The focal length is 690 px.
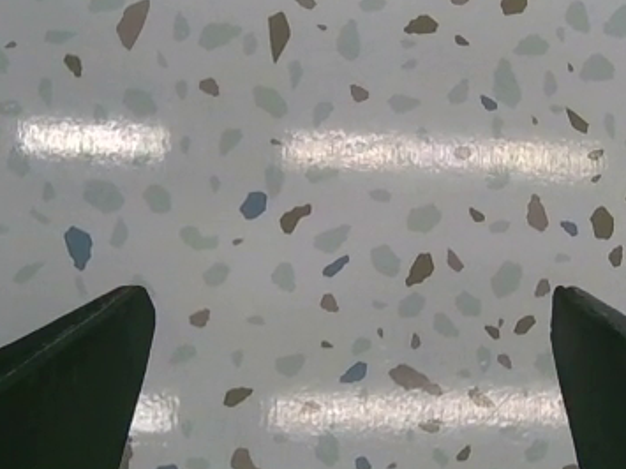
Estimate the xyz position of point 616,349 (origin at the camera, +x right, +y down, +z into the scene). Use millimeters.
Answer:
(48, 18, 106)

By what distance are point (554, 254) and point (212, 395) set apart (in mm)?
201

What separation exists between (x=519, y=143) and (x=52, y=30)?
254 mm

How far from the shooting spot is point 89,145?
1.173ft

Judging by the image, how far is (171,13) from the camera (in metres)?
0.358

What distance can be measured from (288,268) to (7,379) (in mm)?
270

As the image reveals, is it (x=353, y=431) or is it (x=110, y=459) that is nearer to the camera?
(x=110, y=459)

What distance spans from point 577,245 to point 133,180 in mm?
245

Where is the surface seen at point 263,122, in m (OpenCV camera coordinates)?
(-0.025, -0.059, 0.364)

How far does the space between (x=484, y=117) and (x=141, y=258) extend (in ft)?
0.648

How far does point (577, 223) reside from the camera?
38.1 cm

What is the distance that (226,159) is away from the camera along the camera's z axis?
363 millimetres

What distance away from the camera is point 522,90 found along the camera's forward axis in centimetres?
37.6

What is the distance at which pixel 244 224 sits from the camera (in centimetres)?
36.5

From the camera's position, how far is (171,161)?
0.361 m

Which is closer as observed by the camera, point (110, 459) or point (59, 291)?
point (110, 459)

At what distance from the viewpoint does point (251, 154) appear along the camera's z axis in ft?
1.194

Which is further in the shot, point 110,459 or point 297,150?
point 297,150

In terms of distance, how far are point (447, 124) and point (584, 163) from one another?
0.085 meters

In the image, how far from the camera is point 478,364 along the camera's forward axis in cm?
37.8

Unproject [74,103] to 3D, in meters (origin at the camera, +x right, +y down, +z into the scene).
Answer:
(-0.119, -0.067, 0.356)
